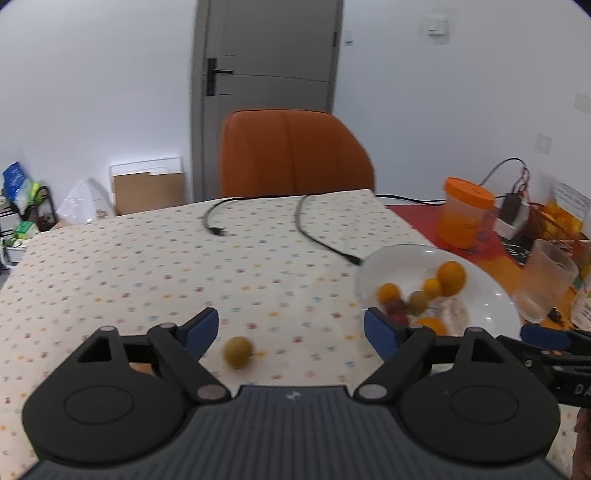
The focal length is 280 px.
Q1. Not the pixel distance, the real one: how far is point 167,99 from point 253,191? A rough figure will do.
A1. 1210 mm

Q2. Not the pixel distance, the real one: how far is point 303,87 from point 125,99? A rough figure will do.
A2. 1078 mm

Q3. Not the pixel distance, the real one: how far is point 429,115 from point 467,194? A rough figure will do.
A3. 767 mm

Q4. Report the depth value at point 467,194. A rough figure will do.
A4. 383 mm

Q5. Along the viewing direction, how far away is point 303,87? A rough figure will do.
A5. 1507 mm

